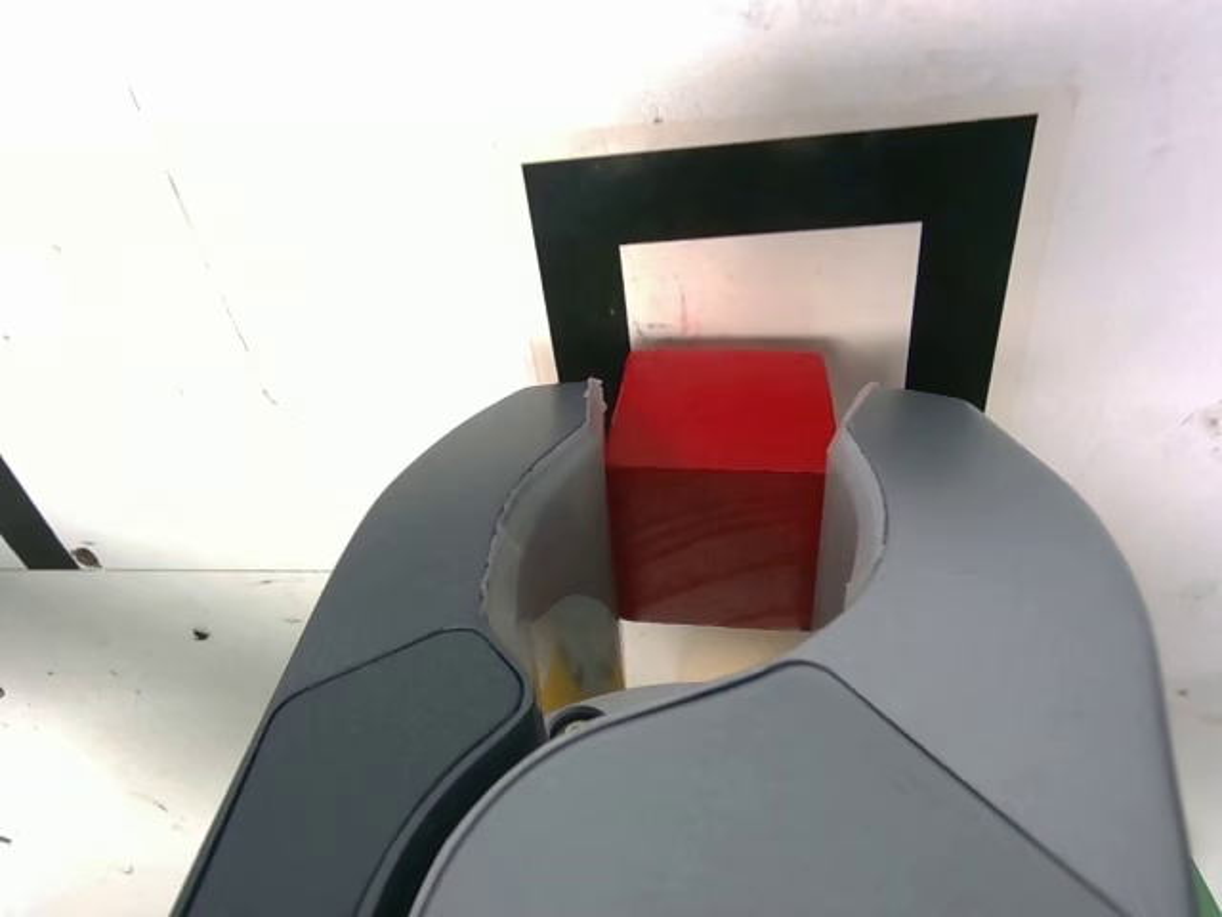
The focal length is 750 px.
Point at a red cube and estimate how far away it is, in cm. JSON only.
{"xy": [724, 501], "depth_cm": 12.2}
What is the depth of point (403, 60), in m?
0.143
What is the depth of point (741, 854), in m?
0.051
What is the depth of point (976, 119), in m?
0.137
